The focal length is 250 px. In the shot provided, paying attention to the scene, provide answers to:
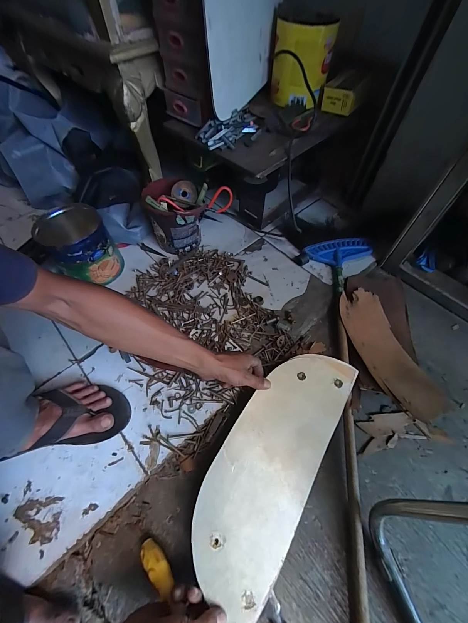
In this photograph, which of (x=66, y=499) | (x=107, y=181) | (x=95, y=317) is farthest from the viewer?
(x=107, y=181)

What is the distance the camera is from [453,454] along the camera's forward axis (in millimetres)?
485

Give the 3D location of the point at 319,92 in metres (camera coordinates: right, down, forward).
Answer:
(0.227, -0.586, 0.675)

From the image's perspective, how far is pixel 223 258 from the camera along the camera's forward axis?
0.714 meters

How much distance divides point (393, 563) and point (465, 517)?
19.0 centimetres

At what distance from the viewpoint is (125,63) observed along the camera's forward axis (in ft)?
1.738

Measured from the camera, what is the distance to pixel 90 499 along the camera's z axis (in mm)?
440

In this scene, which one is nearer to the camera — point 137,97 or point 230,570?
point 230,570

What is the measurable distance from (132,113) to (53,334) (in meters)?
0.560

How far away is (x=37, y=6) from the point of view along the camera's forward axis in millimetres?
597

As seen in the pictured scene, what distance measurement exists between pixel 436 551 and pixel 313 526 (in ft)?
0.649

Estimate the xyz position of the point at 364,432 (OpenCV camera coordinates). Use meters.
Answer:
(0.261, 0.243, 0.505)

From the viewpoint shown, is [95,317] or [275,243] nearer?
[95,317]

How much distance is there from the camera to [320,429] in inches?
18.27

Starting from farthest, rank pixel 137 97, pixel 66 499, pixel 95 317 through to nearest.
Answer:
pixel 137 97
pixel 66 499
pixel 95 317

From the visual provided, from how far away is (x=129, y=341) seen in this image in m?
0.386

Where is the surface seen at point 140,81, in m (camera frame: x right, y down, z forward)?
(-0.218, -0.536, 0.587)

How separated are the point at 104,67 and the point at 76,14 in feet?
0.322

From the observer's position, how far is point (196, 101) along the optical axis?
0.582 meters

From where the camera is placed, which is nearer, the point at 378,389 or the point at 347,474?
the point at 347,474

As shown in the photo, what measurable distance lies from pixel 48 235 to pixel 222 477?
1.977ft

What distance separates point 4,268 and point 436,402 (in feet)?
2.323

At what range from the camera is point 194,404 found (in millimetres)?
521
